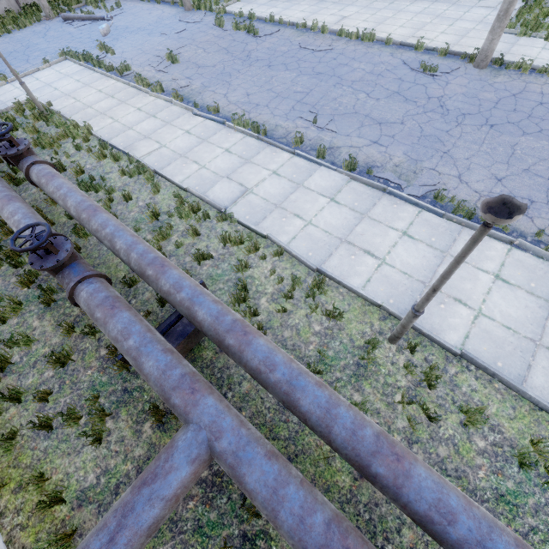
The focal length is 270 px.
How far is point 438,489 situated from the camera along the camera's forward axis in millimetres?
2936

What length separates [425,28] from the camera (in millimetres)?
12953

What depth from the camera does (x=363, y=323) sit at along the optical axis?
533cm

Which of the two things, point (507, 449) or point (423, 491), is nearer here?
point (423, 491)

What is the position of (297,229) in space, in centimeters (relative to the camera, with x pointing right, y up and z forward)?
(56, 111, 677)

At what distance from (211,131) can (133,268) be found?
658 cm

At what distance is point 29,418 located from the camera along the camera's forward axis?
4.86 meters

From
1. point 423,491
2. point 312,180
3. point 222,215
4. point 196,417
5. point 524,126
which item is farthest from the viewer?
point 524,126

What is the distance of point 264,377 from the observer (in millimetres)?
3756

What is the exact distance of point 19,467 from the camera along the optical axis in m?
4.46

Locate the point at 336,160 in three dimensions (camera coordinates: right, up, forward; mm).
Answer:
(1837, 3358, 8109)

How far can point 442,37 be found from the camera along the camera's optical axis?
12.3 m

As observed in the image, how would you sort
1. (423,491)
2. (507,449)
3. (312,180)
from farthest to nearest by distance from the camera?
(312,180) > (507,449) > (423,491)

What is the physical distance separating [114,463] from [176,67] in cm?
1529

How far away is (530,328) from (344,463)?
4.19m

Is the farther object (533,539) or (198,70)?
(198,70)

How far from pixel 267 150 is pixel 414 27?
11.5 meters

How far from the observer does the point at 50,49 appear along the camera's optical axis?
15484 mm

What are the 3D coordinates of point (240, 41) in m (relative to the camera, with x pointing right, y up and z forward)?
(-1.71, 11.78, 13.88)

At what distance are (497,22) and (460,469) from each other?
13.5 metres

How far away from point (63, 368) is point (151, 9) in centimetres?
2362

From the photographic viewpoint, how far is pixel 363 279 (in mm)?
5867

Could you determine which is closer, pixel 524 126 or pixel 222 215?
pixel 222 215
